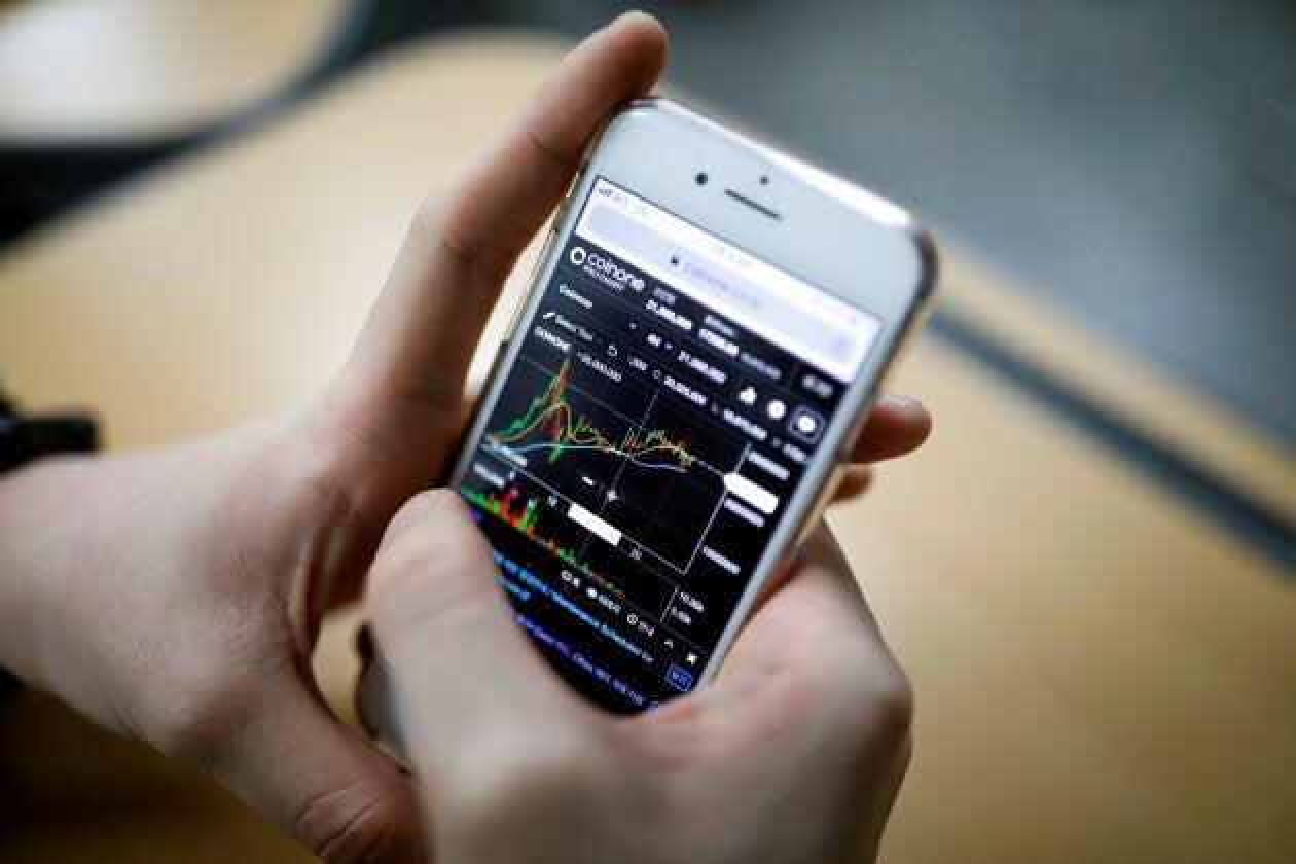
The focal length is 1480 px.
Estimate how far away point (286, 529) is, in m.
0.281
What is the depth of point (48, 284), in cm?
36.1
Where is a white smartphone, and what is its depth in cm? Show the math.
Position in the image: (675, 396)
Opposite edges: (398, 747), (786, 155)
Span in pixels = √((786 − 398)² + (747 − 155)²) = 708 px
Physical span ≈ 13.3 cm
Distance = focal length × physical span ÷ span in pixels = 1480 × 13.3 ÷ 708 = 27.8 cm
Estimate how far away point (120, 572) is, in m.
0.280
